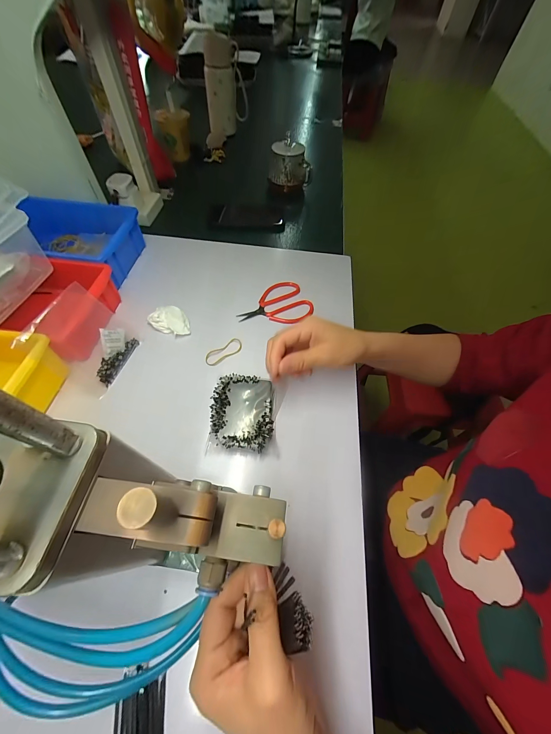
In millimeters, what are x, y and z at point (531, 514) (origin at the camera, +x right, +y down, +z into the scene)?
(186, 107, 200)

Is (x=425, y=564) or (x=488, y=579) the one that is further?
(x=425, y=564)

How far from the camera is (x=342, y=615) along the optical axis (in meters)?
0.244

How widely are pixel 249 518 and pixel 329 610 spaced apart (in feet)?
0.594

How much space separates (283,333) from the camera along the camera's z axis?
309 millimetres

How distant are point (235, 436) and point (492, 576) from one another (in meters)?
0.242

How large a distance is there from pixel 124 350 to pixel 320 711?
15.75 inches

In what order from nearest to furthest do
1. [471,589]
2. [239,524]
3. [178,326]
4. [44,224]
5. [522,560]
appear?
[239,524], [522,560], [471,589], [178,326], [44,224]

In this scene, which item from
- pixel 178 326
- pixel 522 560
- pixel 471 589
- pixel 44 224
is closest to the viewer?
pixel 522 560

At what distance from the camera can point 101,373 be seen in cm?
34.4

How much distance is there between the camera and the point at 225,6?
157.8 centimetres

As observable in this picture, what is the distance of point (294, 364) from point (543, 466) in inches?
8.55

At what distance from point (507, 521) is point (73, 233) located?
2.311ft

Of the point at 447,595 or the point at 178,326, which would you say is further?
the point at 178,326

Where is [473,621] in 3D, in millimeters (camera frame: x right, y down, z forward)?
(153, 196, 213)

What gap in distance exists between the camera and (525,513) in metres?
0.204

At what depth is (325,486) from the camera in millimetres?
296

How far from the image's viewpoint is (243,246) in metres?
0.514

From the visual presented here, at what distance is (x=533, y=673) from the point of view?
0.549 ft

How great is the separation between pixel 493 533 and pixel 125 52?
32.68 inches

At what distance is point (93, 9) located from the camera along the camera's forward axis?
406 millimetres

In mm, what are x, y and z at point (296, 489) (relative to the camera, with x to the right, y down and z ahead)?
(23, 132, 295)

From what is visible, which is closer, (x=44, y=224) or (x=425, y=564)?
(x=425, y=564)
